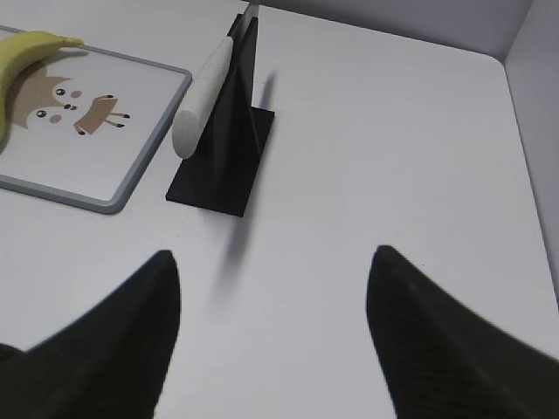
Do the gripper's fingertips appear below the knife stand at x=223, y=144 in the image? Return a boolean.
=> true
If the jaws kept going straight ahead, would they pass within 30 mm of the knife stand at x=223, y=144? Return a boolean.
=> false
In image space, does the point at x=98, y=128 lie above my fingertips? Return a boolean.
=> true
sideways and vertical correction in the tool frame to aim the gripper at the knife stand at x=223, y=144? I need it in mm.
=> 43 mm to the left, then 46 mm down
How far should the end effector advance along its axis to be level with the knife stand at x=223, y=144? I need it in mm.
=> 269 mm
